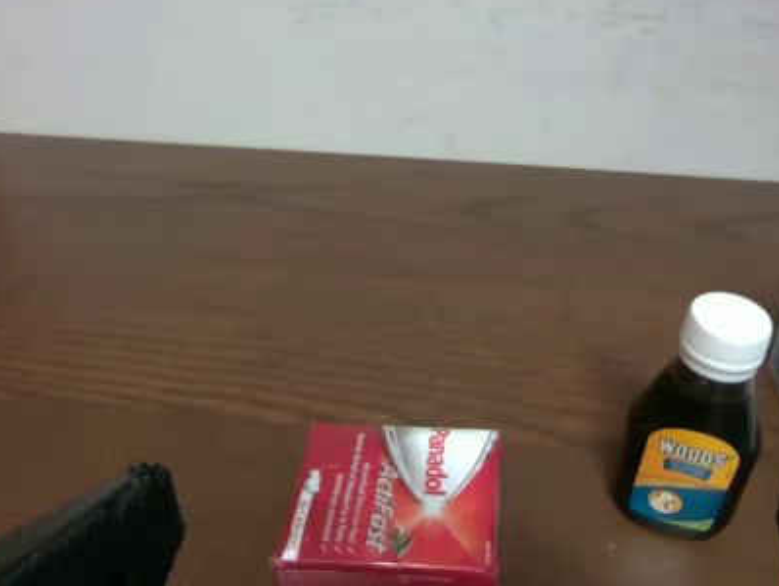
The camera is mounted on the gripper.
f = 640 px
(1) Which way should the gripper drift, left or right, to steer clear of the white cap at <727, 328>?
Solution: left
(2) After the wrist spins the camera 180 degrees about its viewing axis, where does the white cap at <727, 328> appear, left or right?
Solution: left
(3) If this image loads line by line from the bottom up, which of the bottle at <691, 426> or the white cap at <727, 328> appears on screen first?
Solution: the bottle
